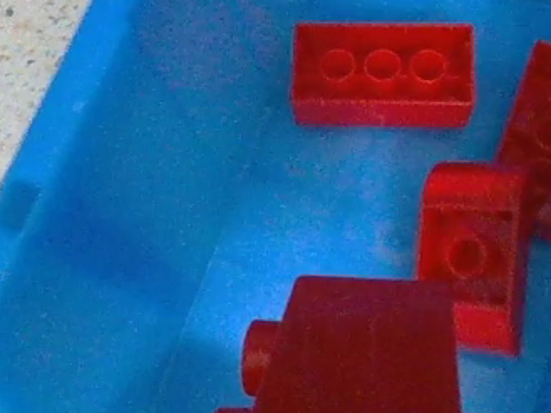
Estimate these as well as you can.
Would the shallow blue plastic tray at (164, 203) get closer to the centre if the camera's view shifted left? yes
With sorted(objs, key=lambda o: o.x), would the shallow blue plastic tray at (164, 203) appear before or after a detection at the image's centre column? before
